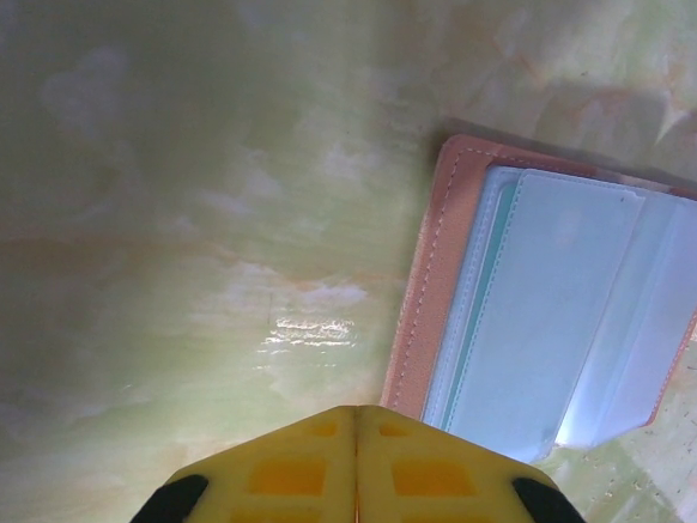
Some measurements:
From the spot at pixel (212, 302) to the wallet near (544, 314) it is 9.3 cm.
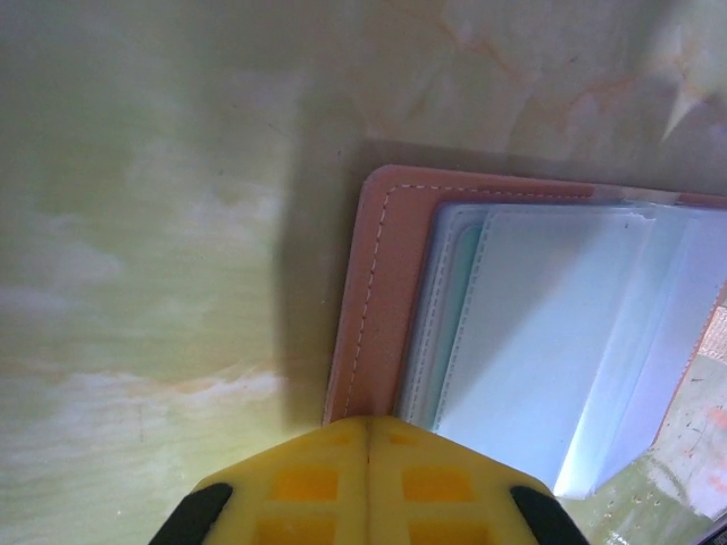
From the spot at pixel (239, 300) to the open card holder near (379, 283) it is 2.5 cm.
